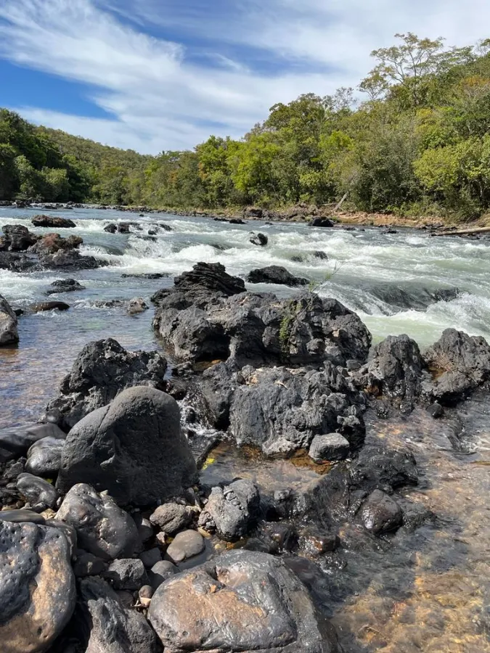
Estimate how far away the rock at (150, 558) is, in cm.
355.3
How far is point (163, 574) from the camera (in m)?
3.406
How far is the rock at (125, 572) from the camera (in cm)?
318.9
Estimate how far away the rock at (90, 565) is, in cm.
308.6
